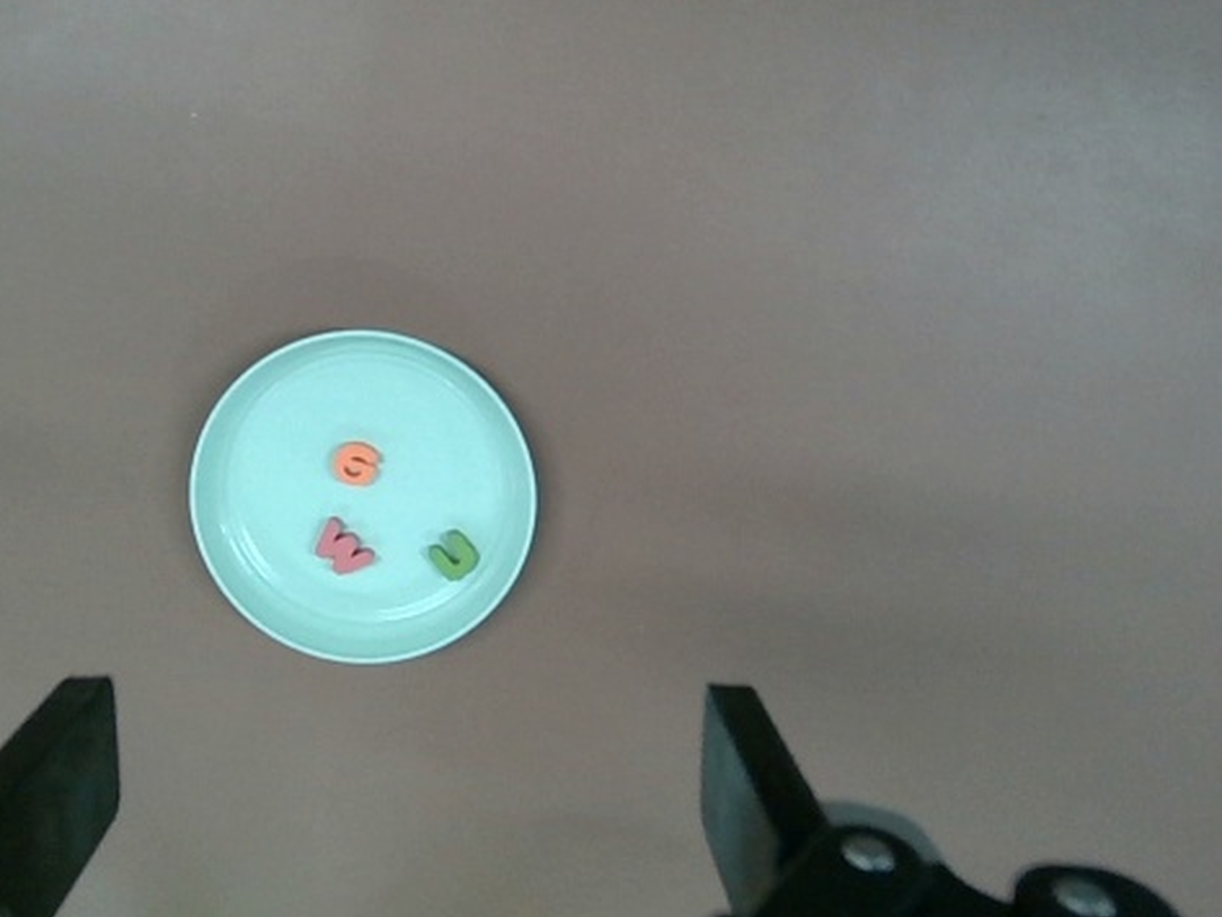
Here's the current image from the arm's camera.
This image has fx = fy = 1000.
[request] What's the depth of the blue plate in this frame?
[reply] Its depth is about 58cm.
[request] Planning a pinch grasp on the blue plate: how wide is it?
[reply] Probably around 20cm.
